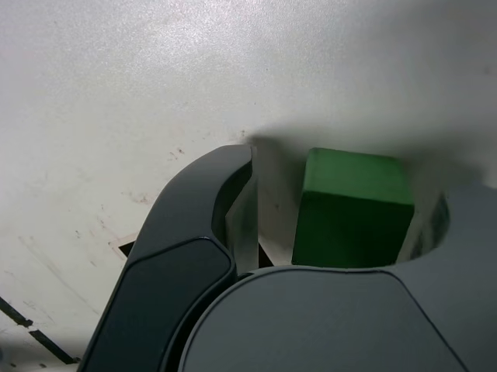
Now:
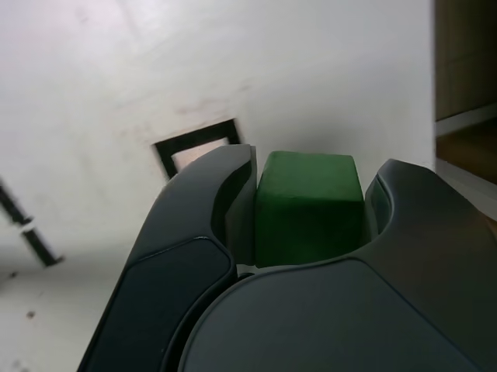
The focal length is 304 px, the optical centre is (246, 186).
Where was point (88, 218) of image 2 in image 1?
[84, 325]
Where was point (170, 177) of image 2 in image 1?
hidden
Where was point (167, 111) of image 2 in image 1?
[121, 202]
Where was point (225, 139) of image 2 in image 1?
hidden
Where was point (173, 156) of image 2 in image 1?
hidden
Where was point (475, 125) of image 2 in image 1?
out of view
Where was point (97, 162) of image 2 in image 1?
[64, 268]
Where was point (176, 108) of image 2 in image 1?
[133, 196]
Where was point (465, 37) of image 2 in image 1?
out of view
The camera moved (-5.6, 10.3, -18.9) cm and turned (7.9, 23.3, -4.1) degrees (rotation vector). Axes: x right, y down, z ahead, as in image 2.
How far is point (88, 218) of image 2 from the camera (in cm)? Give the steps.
Same point in image 1: (84, 325)
Lens distortion: small
Corrected for the turn = (84, 325) rotated by (-7.9, -23.3, 4.1) degrees = (-188, 435)
Parallax in x = -188 - 88 = -276 px
Pixels from centre = -188 - 246 = -434 px
Depth = (focal length * move right - pixels from centre * move ahead) / parallax = (304 * (-5.6) - (-434) * (-18.9)) / (-276) = (-1702.4 - 8202.6) / (-276) = -9905 / (-276) = 35.9 cm
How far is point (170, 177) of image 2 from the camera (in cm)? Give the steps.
Same point in image 1: hidden, so can't triangulate
Estimated depth ≈ 35.4 cm
